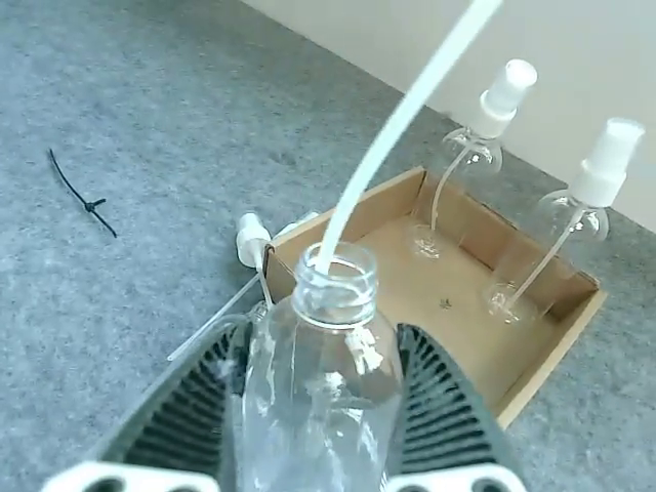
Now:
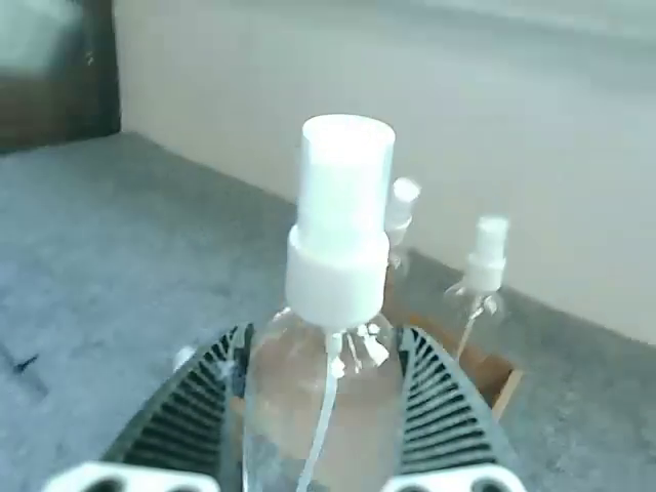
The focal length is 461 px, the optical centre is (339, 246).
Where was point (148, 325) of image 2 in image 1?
[212, 184]
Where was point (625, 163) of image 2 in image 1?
out of view
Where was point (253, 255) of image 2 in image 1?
[321, 126]
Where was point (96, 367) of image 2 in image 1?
[162, 218]
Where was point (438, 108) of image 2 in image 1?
out of view
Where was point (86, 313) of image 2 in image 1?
[151, 162]
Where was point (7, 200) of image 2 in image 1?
[68, 32]
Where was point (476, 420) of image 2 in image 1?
on the gripper
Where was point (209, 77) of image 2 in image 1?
out of view
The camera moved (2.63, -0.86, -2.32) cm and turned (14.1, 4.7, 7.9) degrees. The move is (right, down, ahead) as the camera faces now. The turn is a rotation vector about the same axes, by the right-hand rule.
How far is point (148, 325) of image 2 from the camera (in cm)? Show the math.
Match in image 1: (212, 184)
Lens distortion: small
With the camera's turn undone = (212, 184) rotated by (-14.1, -4.7, -7.9) degrees = (170, 319)
Parallax in x = 170 − 148 = 22 px
Pixels from centre = 170 − 339 = -169 px
Depth = (focal length × move right − pixels from centre × move ahead) / parallax = (461 × 2.63 − (-169) × (-2.32)) / 22 = (1212.43 − 392.08) / 22 = 820.35 / 22 = 37.3 cm
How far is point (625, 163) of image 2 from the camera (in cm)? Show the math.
Match in image 1: out of view, so can't triangulate
Estimated depth ≈ 39.5 cm
